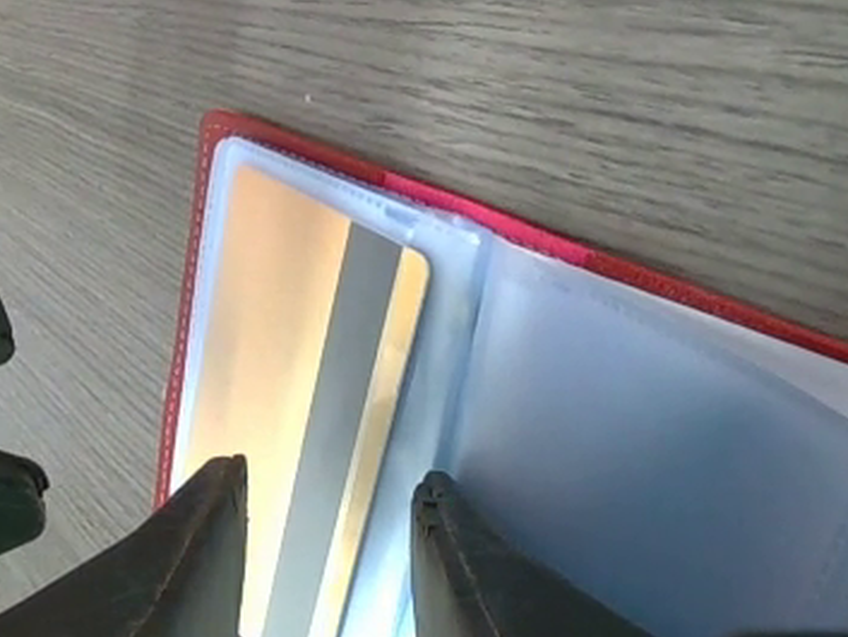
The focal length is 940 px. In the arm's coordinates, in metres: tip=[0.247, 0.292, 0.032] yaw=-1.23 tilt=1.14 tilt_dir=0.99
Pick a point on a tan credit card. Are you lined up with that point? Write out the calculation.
Tan credit card: at (315, 311)
Going straight down, the gripper lands at: (382, 477)
Gap right in the image ≈ -0.017 m
Gap up in the image ≈ 0.027 m
Image right, in the arm's axes = (cos(yaw), sin(yaw)) = (cos(-1.23), sin(-1.23)) = (0.334, -0.942)
Image up, in the arm's axes = (-sin(yaw), cos(yaw)) = (0.942, 0.334)
Move = gap right × image right + gap up × image up = -0.017 × (0.334, -0.942) + 0.027 × (0.942, 0.334) = (0.020, 0.025) m
Goal = tip + move = (0.247, 0.292) + (0.020, 0.025) = (0.267, 0.317) m
Distance to move = √(0.020² + 0.025²) = 0.032 m
Lined up (within 0.02 m)? 0.032 ≥ 0.02, so no
